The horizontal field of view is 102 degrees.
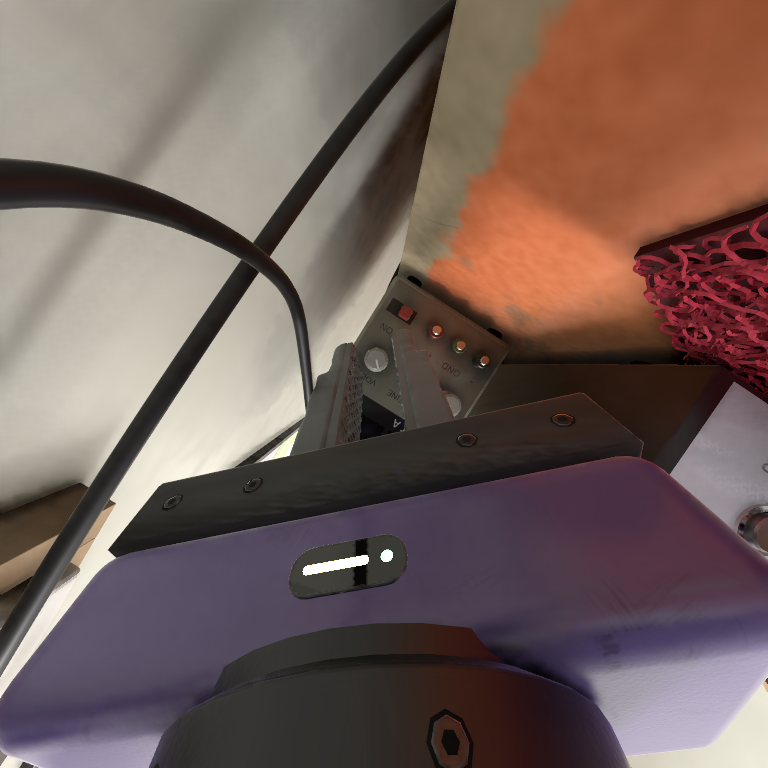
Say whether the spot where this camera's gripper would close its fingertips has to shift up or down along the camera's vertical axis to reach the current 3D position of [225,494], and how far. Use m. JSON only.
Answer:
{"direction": "down", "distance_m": 0.043}

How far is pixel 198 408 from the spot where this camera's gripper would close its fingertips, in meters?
0.120

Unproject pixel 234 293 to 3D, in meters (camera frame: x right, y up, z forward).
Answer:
(-0.042, 0.025, 0.087)

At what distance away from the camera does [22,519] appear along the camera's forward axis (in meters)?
0.109

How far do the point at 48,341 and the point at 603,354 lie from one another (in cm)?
22.5

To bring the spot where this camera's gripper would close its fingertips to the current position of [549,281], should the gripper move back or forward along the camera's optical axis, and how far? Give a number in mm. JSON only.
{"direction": "back", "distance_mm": 55}

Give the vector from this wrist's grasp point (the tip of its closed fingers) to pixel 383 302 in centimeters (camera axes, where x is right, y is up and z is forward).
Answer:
(0.4, 4.0, 3.2)

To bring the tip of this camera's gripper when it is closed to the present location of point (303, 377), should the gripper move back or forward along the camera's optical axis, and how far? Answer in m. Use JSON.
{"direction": "back", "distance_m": 0.055}

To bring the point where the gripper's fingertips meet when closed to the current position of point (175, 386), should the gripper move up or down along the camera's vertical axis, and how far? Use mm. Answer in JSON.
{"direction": "down", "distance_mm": 18}

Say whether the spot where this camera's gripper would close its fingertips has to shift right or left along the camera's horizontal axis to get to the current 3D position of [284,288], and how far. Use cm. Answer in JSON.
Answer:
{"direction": "left", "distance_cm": 2.3}

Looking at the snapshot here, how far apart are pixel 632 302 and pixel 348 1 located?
155 mm

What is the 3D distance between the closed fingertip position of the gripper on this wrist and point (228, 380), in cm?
11.0

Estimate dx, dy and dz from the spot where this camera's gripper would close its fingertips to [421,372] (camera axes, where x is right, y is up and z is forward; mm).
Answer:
(19, -13, -61)

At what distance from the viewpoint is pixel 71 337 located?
9.4 centimetres

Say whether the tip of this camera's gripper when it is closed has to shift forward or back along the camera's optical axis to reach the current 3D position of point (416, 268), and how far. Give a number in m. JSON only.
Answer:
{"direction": "forward", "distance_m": 0.023}

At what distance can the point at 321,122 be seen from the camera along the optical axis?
0.477 feet

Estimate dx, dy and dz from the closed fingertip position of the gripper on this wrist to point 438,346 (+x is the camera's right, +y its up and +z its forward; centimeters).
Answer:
(4.3, 0.9, 3.4)

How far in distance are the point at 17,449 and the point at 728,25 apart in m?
0.189

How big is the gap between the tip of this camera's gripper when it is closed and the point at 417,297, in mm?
60

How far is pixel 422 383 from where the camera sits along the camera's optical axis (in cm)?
11.6
